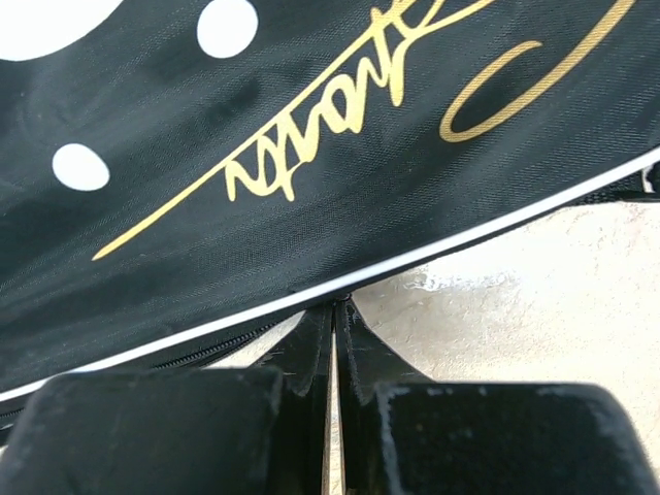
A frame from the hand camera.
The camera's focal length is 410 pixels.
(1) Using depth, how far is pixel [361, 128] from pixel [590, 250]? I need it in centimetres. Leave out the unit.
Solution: 9.5
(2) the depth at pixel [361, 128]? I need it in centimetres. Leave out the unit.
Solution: 12.7
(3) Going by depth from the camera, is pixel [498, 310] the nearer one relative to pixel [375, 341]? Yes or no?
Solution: no
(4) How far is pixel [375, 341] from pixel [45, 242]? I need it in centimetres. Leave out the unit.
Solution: 12.9
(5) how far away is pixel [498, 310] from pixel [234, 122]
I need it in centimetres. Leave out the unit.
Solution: 11.9
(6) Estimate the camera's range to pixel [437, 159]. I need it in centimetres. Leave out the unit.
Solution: 12.9
